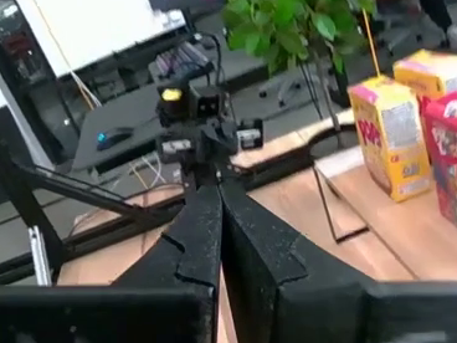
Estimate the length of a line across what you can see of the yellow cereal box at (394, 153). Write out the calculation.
True size ≈ 13.5 cm
Edges: (378, 78), (405, 198)
Size in pixels = √((405 - 378)² + (198 - 78)²) = 123 px
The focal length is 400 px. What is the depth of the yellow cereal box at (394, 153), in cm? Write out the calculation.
Distance = focal length × true size / size in pixels = 400 × 13.5 / 123 = 43.9 cm
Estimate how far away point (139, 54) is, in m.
3.442
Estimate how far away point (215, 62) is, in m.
1.255
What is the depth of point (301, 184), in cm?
80.6
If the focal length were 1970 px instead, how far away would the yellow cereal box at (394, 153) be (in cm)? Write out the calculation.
Distance = focal length × true size / size in pixels = 1970 × 13.5 / 123 = 216.2 cm
